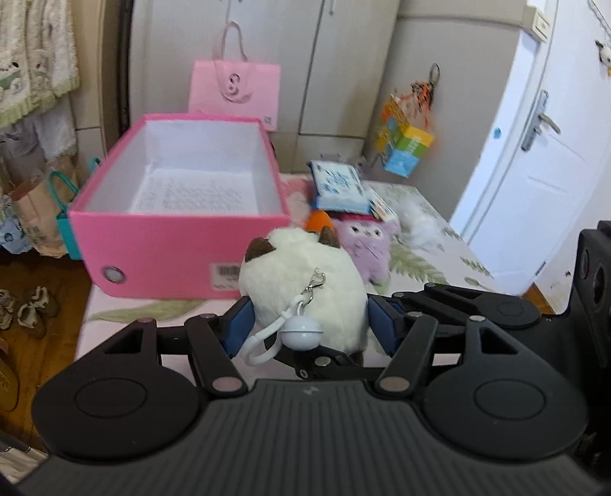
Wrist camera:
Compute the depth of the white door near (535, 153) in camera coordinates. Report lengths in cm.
Approximately 71.6 cm
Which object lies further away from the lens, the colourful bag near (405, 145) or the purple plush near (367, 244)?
The colourful bag
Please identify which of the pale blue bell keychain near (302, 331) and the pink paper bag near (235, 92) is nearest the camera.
The pale blue bell keychain
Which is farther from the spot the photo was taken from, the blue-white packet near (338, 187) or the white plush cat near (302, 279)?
The blue-white packet
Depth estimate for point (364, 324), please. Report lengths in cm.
Approximately 14.2 cm
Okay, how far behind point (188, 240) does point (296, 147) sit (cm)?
Approximately 99.6 cm
